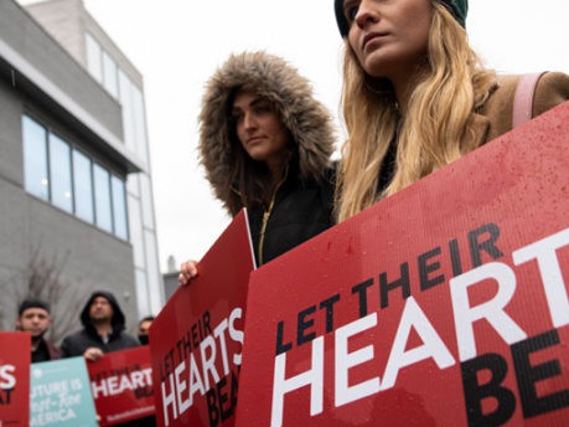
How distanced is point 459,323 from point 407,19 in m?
0.98

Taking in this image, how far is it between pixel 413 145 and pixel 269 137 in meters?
1.24

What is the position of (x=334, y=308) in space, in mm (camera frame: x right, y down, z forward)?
(87, 166, 1089)

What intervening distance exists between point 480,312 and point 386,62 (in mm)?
911

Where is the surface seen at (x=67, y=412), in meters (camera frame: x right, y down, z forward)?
(-1.72, 1.58, 4.92)

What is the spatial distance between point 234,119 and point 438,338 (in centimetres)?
211

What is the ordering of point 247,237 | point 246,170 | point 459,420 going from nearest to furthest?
point 459,420 → point 247,237 → point 246,170

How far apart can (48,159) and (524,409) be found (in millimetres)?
14786

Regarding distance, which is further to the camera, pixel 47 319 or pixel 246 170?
pixel 47 319

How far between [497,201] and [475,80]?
0.68m

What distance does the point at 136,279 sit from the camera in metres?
19.4

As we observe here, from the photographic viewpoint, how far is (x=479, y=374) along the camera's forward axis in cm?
83

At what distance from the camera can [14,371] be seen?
12.6 feet

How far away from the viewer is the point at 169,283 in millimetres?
31616

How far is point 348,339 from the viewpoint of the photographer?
3.36ft

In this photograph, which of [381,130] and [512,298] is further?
[381,130]

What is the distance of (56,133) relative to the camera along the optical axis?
1493 cm

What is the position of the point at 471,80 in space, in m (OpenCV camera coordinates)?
(0.46, -0.33, 1.51)

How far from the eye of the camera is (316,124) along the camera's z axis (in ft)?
8.80

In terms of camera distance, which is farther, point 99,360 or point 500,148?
point 99,360

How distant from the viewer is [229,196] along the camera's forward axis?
8.88 feet

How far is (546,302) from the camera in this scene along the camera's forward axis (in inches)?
31.8

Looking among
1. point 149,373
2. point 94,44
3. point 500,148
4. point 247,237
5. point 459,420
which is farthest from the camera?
point 94,44
